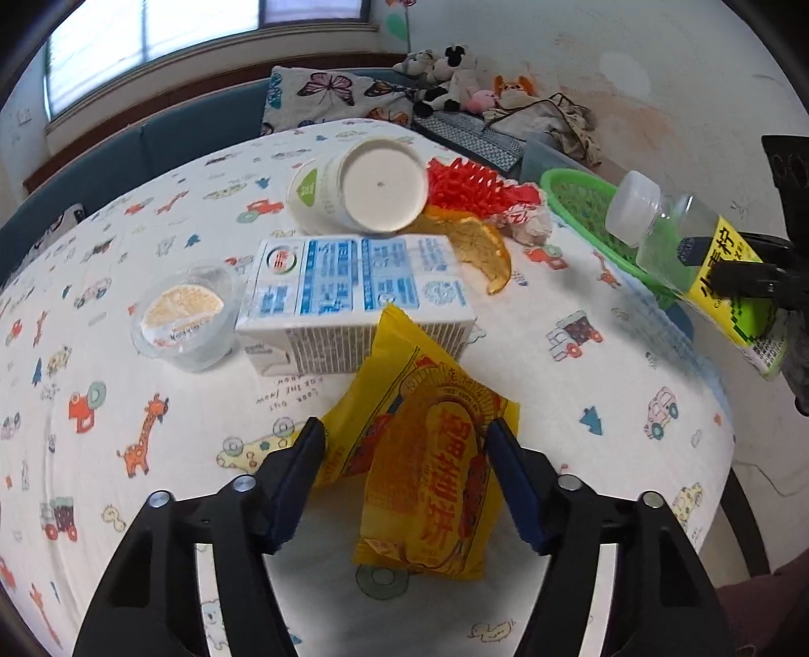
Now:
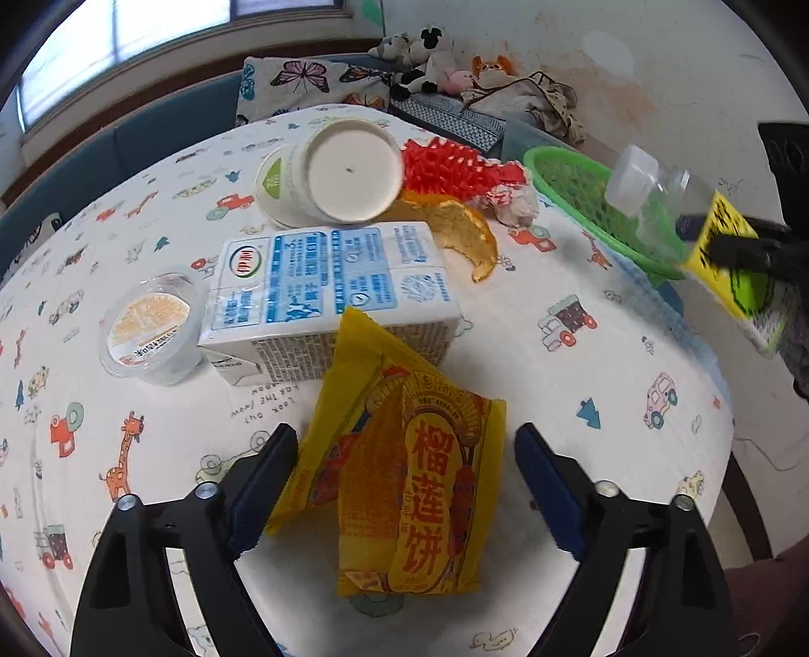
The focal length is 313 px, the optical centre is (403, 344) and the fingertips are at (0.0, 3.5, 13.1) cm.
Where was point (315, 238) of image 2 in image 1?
[346, 244]
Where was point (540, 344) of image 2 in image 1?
[547, 354]
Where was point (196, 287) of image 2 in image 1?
[231, 281]
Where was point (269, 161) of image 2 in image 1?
[304, 171]
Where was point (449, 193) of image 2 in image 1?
[469, 210]
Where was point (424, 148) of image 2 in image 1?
[447, 168]
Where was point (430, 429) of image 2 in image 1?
[451, 416]
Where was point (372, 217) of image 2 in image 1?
[399, 229]
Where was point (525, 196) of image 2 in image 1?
[539, 217]
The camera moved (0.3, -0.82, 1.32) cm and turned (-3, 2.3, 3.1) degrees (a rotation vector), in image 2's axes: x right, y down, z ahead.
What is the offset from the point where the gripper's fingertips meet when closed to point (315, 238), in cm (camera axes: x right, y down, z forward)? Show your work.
Same point in image 1: (346, 244)
Lens distortion: too large to triangulate
Depth by eye ≈ 13.8 cm
Right of the camera ≈ -4.2 cm
Down from the camera ≈ -5.0 cm
Offset = (right, down, depth) - fingertips = (-4.2, -5.0, 13.8) - (0.0, 3.5, 13.1) = (-4.2, -8.5, 0.7) cm
Between the fingers? no
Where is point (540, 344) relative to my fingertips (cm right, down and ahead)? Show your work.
Same point in image 1: (547, 354)
Lens distortion: small
With the camera's turn undone = (547, 354) rotated by (3, -2.3, -3.1) degrees = (532, 330)
Parallax in y = 330 - 344 = -14 px
Pixels from centre = 330 - 344 = -14 px
Depth = (focal length * move down - pixels from centre * move ahead) / parallax = (313 * (-0.82) - (-14) * 1.32) / (-14) = (-256.66 - (-18.48)) / (-14) = -238.18 / (-14) = 17.0 cm
Right of the camera ≈ 8.0 cm
Down from the camera ≈ 0.0 cm
Offset = (right, down, depth) - fingertips = (8.0, 0.0, 17.0) - (0.0, 3.5, 13.1) = (8.0, -3.5, 3.9) cm
Between the fingers? no
